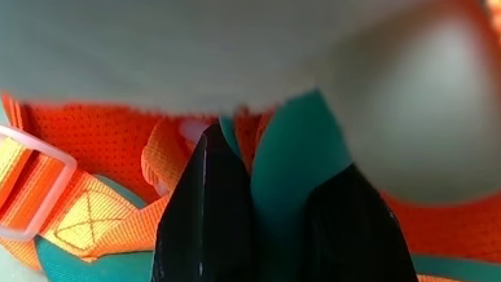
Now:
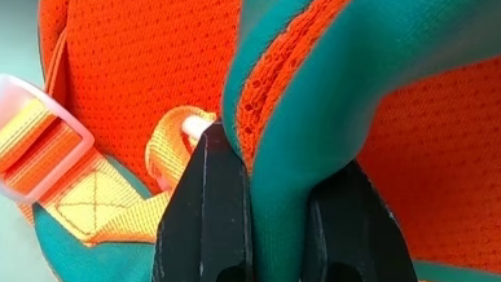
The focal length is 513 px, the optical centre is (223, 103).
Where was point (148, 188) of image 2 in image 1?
[142, 198]
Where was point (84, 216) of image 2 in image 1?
[82, 235]
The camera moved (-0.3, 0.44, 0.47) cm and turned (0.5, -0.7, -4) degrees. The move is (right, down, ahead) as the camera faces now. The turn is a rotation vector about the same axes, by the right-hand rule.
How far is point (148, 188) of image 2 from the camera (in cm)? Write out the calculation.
In image 1: (142, 198)
Lens distortion: small
With the camera's turn undone = (142, 198) rotated by (-0.5, 0.7, 4) degrees = (142, 197)
Shift in y = 197 - 188 = 9 px, too small to triangulate
Depth by eye ≈ 14.9 cm
